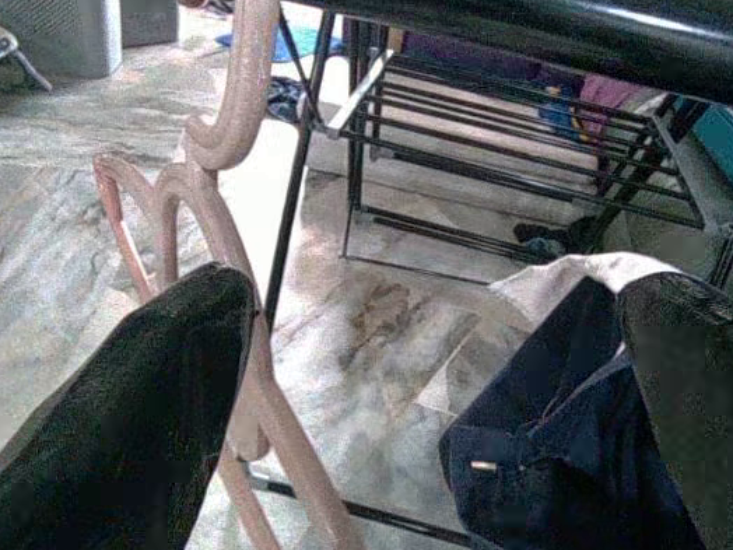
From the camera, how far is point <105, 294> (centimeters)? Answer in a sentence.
It's 110.0 cm away.
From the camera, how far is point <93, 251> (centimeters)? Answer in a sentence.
It's 118.3 cm away.
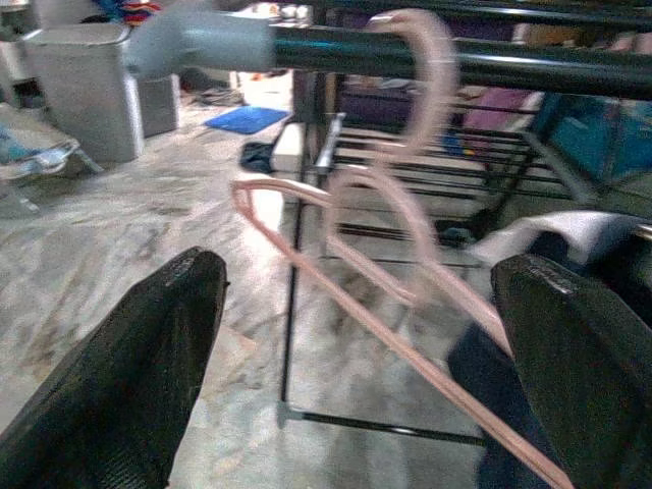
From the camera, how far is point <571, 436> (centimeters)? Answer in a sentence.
It's 7.5 cm away.
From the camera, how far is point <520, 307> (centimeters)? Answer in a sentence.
It's 9.0 cm away.
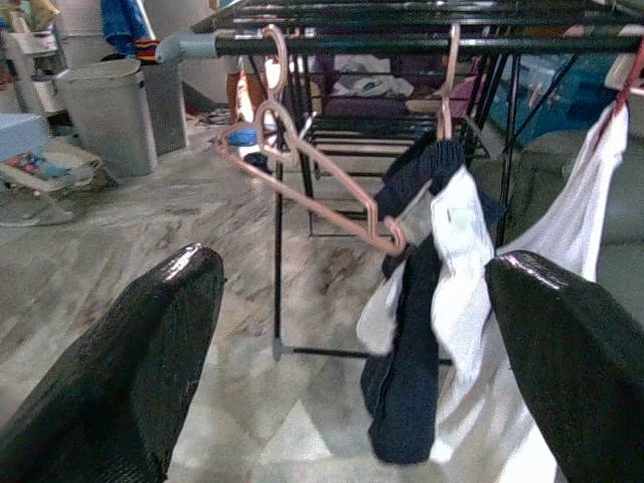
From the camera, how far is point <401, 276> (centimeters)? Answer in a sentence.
It's 42.8 cm away.
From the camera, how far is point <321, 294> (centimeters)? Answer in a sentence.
It's 132.6 cm away.
